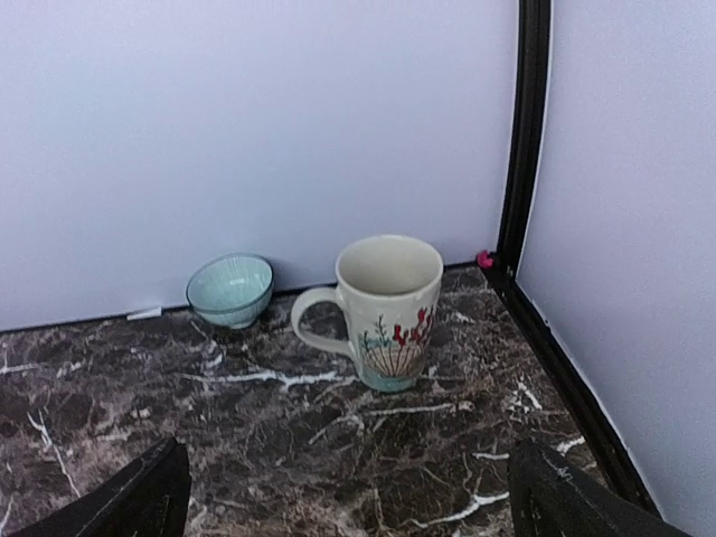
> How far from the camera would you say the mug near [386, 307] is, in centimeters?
Roughly 29.9 centimeters.
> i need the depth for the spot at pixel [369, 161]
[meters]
Looks like 0.465 meters.
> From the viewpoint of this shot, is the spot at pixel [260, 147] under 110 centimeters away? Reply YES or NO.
YES
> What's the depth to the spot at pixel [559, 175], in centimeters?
The spot at pixel [559, 175] sits about 42.8 centimeters away.
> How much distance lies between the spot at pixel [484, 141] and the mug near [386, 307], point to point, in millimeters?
I'd say 303 millimeters.
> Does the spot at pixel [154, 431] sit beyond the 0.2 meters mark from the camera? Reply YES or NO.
YES
